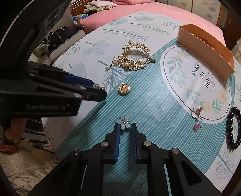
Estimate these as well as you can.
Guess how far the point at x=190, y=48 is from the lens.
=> 162 mm from the camera.
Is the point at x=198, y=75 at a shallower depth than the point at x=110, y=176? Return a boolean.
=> false
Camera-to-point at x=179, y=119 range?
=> It's 122 mm away.
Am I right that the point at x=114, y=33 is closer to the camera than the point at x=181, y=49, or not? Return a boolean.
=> false
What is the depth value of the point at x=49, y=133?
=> 152 mm from the camera.
